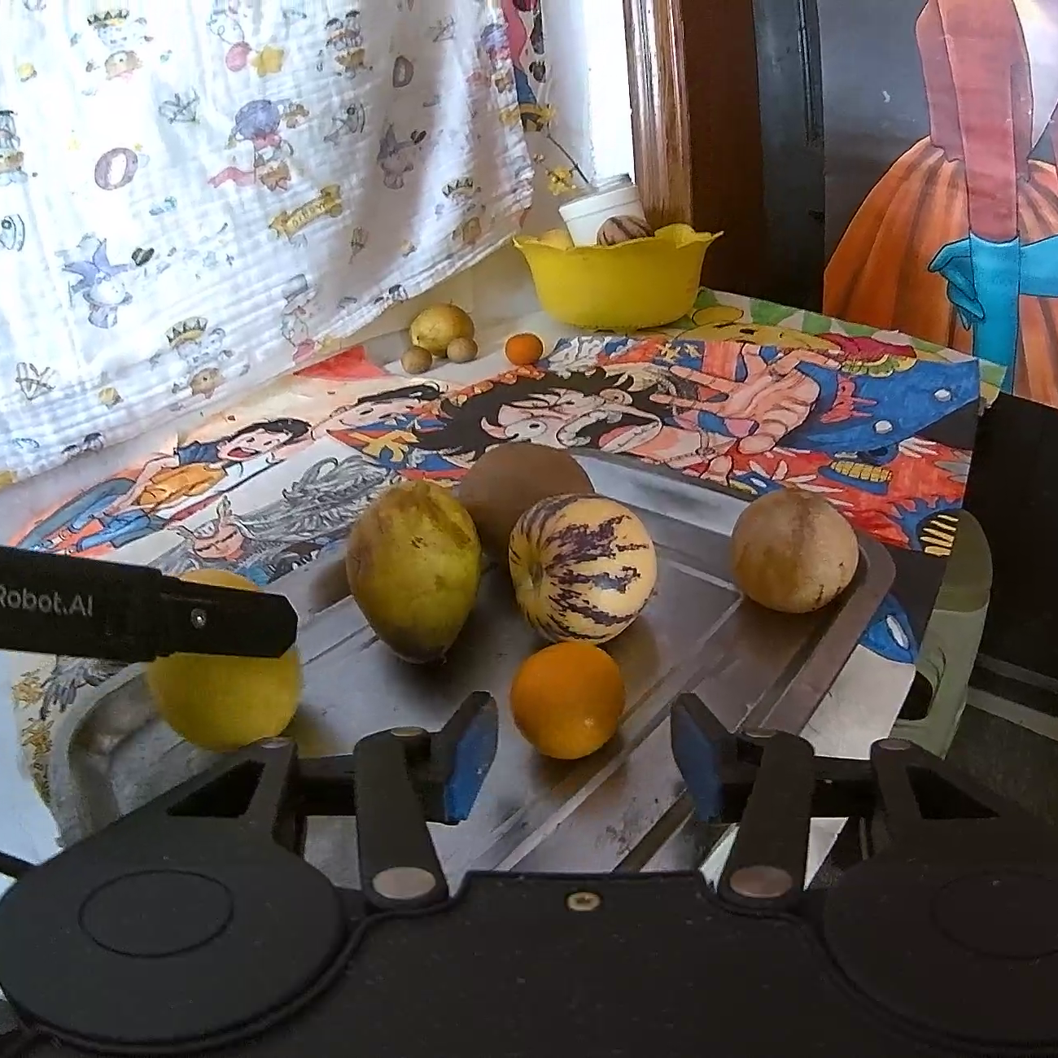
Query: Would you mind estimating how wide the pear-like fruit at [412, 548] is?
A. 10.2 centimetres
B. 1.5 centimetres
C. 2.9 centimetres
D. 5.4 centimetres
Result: D
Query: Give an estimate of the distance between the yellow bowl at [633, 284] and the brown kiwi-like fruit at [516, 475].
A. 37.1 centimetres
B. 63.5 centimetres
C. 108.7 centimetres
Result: A
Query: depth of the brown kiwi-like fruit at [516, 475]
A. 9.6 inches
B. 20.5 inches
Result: A
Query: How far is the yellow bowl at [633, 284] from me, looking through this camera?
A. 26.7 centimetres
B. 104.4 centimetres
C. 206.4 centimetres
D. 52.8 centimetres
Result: D
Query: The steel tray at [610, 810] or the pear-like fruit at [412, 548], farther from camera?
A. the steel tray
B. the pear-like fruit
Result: B
